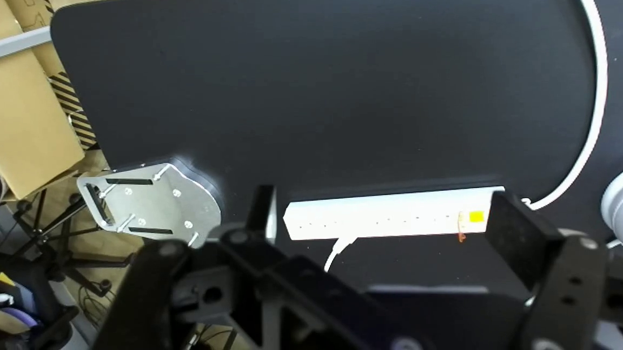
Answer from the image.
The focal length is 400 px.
How long is the metal plate at (161, 204)? Tell me briefly.
Answer: 27.9 centimeters, roughly.
